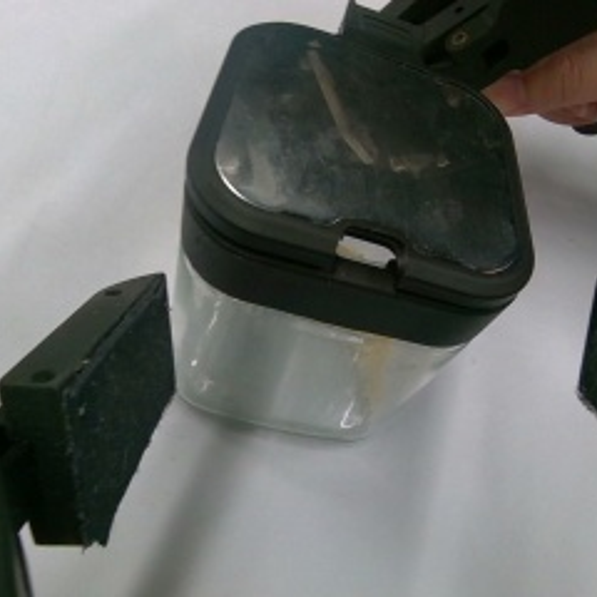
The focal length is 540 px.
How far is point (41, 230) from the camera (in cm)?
18.5
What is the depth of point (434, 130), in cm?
13.2
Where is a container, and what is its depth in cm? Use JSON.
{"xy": [354, 262], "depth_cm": 11.2}
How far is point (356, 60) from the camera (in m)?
0.128
